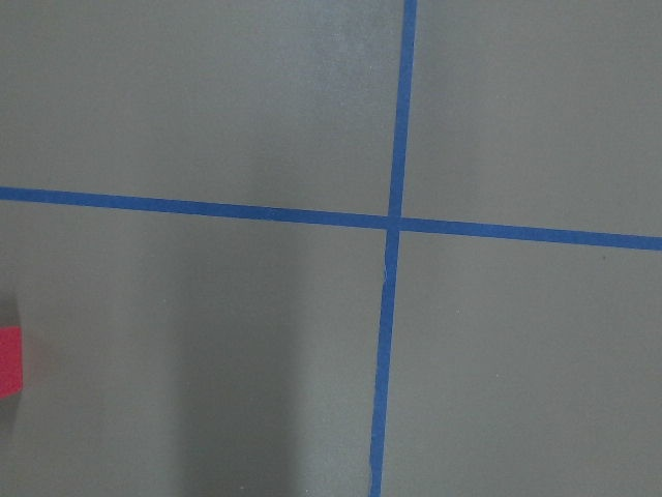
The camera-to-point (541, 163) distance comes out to 372 mm.
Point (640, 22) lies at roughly 376 mm from the camera.
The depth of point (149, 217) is 372 mm.
